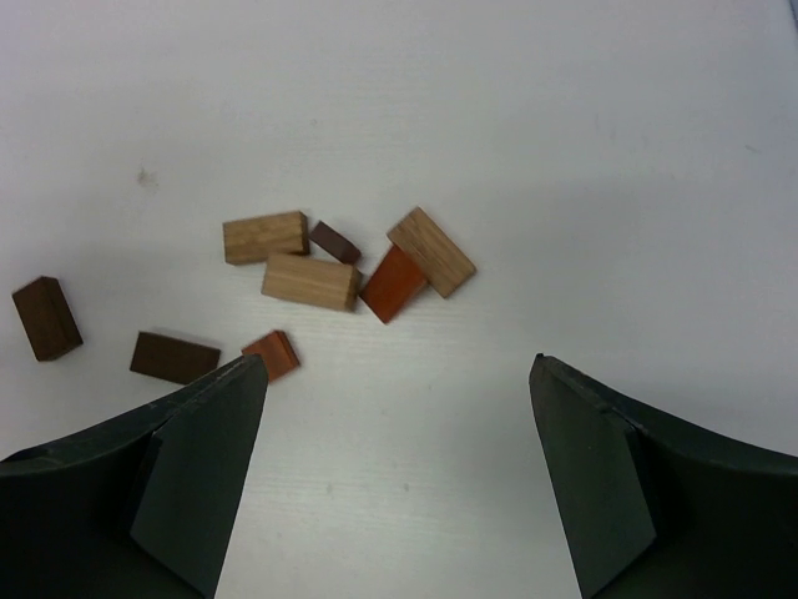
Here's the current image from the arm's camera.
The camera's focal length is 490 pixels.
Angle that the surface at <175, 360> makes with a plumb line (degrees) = 88
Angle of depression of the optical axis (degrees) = 80
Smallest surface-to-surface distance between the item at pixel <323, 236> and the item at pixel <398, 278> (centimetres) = 1.7
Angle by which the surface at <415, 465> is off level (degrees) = 0
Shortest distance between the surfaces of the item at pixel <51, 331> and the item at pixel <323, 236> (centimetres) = 19.7
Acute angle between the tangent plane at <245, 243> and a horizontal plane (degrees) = 1
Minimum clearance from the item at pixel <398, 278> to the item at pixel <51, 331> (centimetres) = 21.8
